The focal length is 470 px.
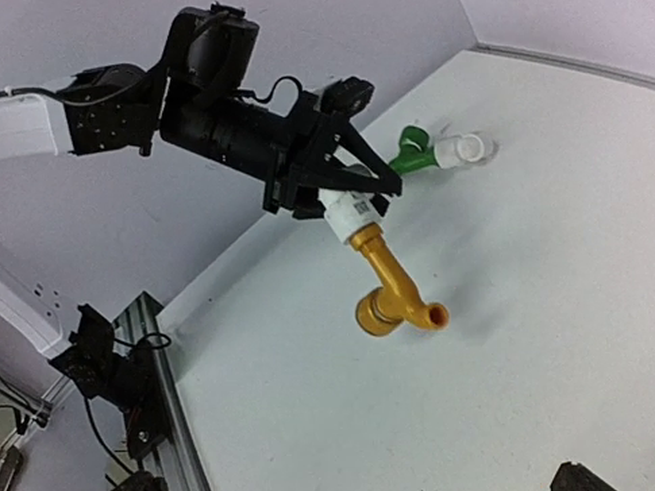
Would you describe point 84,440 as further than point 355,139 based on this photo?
Yes

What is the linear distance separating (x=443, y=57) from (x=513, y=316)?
55.9cm

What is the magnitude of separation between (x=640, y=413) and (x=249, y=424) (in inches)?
14.88

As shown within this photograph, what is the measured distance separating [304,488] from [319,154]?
293 mm

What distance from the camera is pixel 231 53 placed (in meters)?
0.334

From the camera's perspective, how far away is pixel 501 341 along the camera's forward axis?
1.239 ft

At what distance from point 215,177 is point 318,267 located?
24.5 centimetres

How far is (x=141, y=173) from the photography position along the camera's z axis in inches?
25.58

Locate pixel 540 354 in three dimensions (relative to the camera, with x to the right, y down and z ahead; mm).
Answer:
(176, 89, 349)

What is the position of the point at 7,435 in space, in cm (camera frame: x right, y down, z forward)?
(-64.7, 36.6, 72.7)

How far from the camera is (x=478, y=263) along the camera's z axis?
0.447m

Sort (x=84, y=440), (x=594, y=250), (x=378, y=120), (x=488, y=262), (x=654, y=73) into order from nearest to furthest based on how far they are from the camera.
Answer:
(x=594, y=250) → (x=488, y=262) → (x=654, y=73) → (x=84, y=440) → (x=378, y=120)

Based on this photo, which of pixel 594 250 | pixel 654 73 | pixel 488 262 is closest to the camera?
pixel 594 250

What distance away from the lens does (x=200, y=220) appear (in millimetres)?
720

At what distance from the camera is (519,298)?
39.4 cm

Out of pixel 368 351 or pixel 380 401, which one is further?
pixel 368 351

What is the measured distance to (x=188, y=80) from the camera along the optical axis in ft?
1.123

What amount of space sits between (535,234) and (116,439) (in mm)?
585

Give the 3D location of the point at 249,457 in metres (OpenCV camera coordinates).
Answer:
(-0.083, 0.217, 0.440)

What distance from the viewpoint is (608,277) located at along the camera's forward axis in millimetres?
355

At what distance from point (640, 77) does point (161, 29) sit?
0.650 metres

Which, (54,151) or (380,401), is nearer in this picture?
(54,151)

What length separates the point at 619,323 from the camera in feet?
1.062
